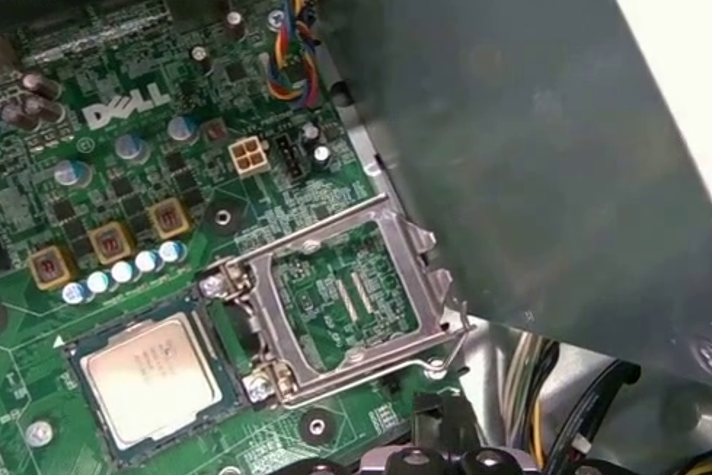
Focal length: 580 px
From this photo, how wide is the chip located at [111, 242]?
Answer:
~0.011 meters
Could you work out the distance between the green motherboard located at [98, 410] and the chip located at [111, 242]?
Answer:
~0.051 meters
